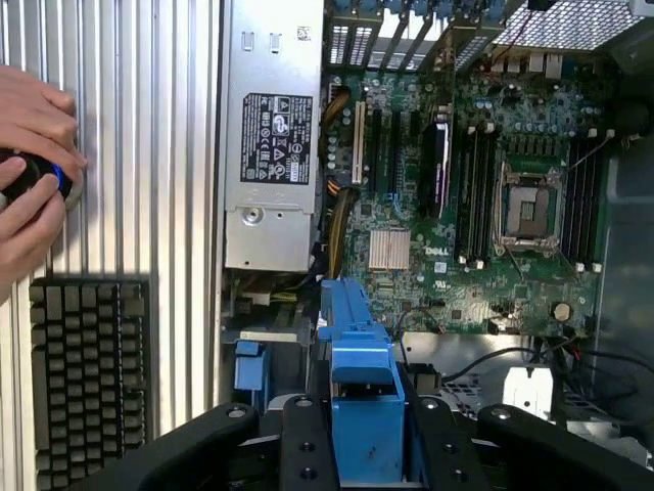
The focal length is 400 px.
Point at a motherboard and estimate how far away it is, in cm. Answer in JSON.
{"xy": [477, 171], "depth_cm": 43.6}
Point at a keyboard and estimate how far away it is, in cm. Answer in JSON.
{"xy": [89, 324], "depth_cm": 43.7}
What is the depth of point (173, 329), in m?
0.48
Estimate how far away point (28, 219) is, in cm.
39.6
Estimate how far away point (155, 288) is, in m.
0.47
